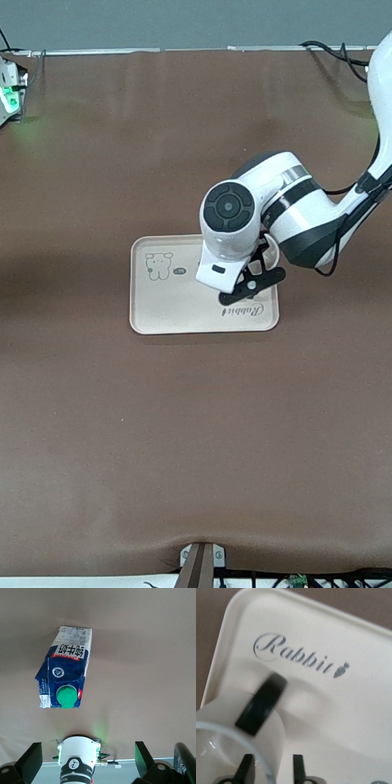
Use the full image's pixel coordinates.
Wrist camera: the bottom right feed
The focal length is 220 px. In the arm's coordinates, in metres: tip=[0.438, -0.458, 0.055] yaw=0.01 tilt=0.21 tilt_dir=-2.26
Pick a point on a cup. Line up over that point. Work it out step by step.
Cup: at (217, 741)
Going straight down, the gripper lands at: (272, 774)
Offset right in the image ~ -0.066 m
Offset up in the image ~ 0.000 m
Image right, in the arm's axes = (cos(yaw), sin(yaw)) = (cos(0.01), sin(0.01)) = (1.000, 0.010)
Image up, in the arm's axes = (-sin(yaw), cos(yaw)) = (-0.010, 1.000)
Move = offset right * image right + offset up * image up = -0.066 * (1.000, 0.010) + 0.000 * (-0.010, 1.000) = (-0.066, -0.001) m
Goal = tip + move = (0.438, -0.458) + (-0.066, -0.001) = (0.372, -0.459) m
Length of the move = sqrt((-0.066)**2 + (-0.001)**2) = 0.066 m
Already lined up (within 0.02 m)? 0.066 >= 0.02, so no
